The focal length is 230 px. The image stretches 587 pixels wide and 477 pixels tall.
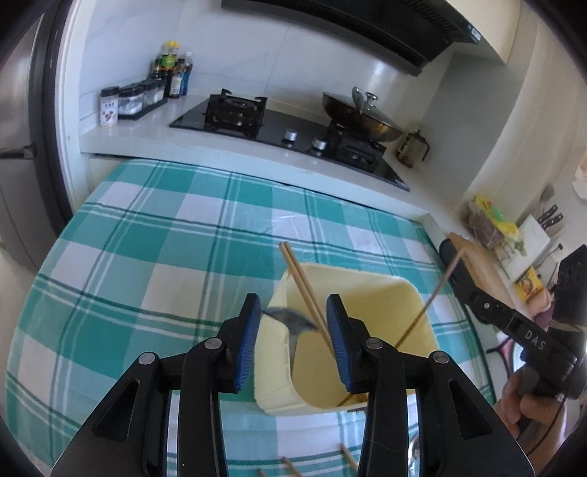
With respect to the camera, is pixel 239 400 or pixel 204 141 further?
pixel 204 141

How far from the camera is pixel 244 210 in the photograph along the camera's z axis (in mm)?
418

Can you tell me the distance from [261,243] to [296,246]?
0.207 ft

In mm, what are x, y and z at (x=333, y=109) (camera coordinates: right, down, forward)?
(134, -426, 625)

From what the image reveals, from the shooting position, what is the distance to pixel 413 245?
0.539 meters

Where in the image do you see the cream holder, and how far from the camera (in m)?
(371, 294), 0.233 m

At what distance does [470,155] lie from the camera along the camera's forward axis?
630 millimetres

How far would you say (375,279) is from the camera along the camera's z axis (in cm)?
22.4

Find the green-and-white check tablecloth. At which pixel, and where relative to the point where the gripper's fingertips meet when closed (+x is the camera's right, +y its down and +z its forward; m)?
(154, 250), offset (-0.202, -0.024, 0.162)

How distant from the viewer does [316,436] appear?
0.615ft

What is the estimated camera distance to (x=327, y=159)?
0.585 m

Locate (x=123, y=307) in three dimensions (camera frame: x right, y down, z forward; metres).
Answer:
(-0.209, 0.080, 0.218)

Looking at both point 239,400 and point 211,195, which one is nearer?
point 239,400

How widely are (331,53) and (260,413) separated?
1128 mm

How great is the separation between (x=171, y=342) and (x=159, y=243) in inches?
6.18

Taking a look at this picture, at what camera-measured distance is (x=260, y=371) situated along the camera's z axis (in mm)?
201

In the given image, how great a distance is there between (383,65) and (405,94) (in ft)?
0.617

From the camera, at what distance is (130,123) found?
44.0 centimetres

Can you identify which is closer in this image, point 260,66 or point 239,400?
point 239,400

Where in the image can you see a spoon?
(292, 319)
